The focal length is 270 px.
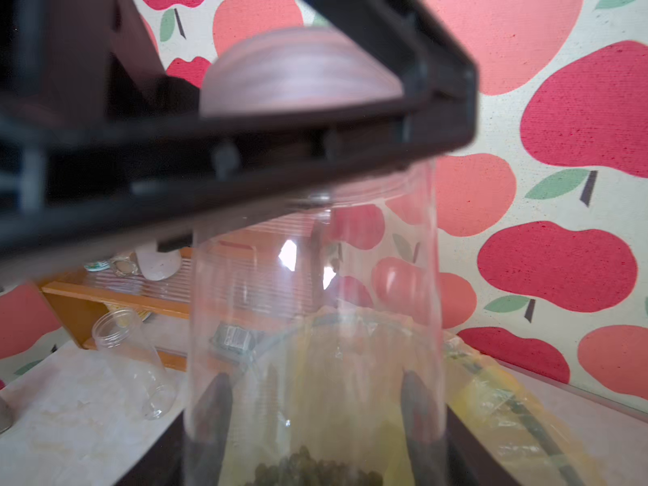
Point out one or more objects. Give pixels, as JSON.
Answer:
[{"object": "mung beans", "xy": [313, 469]}, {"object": "lidless clear jar", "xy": [133, 361]}]

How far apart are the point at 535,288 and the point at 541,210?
0.128 meters

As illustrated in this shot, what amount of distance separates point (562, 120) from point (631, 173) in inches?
4.07

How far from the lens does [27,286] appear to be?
511 mm

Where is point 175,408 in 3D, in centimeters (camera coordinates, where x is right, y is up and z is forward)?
(-24.6, -25.3, 44.5)

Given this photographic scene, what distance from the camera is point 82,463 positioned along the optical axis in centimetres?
38.4

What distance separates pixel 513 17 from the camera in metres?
0.331

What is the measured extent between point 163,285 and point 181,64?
0.411 meters

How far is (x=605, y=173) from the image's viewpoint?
0.362m

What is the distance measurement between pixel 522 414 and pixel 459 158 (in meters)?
0.340

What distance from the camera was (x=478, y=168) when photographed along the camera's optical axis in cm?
41.7

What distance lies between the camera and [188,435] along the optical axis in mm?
66

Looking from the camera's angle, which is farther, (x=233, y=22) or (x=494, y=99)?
(x=233, y=22)

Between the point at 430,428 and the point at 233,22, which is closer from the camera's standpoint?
the point at 430,428

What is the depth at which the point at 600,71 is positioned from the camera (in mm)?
324

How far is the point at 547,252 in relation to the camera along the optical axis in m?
0.430

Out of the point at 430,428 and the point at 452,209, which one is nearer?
the point at 430,428

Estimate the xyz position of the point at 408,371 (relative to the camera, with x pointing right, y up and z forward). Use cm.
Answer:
(2.1, -2.9, 6.8)
